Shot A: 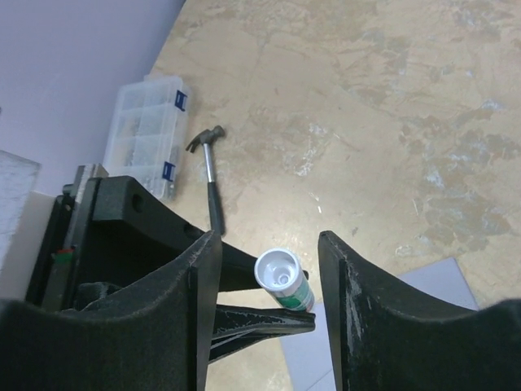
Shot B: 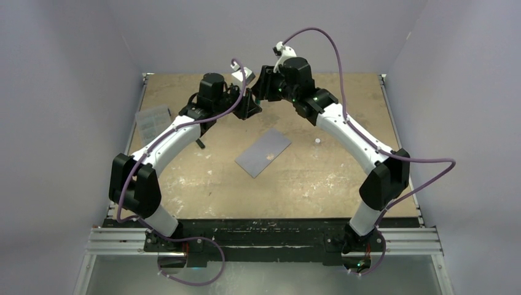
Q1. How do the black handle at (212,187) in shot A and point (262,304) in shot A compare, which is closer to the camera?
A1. point (262,304) in shot A

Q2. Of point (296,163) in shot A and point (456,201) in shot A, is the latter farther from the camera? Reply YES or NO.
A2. NO

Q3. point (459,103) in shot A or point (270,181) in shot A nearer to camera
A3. point (459,103) in shot A

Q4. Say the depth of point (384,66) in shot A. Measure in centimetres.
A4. 45.5

